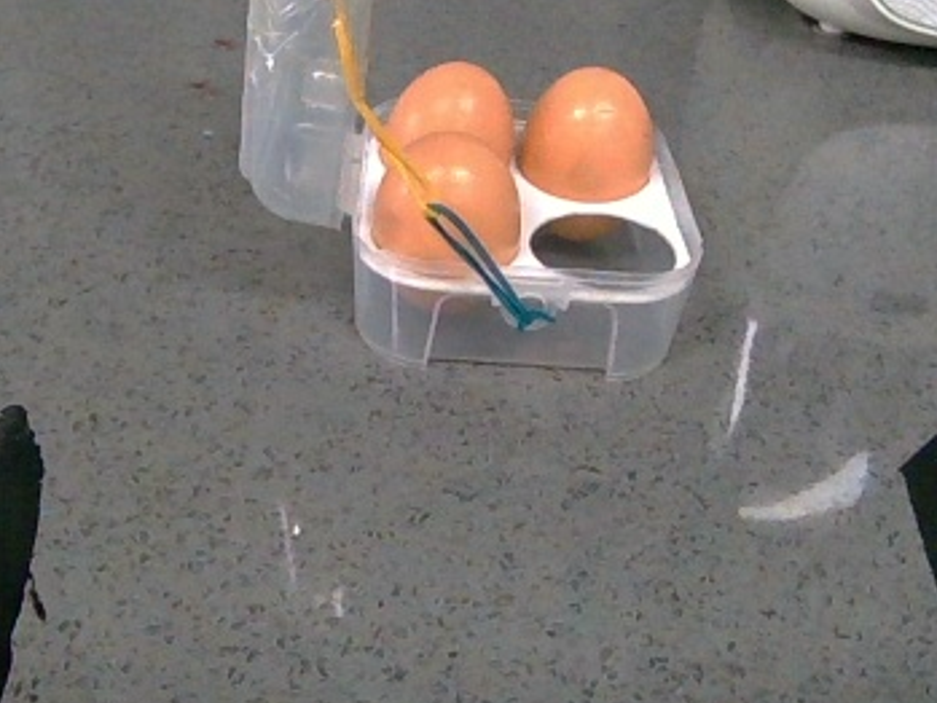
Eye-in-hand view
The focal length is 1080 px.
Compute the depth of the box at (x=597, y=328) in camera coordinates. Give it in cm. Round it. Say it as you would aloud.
thirty centimetres
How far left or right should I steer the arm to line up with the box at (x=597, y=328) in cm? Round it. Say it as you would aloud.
five centimetres to the right
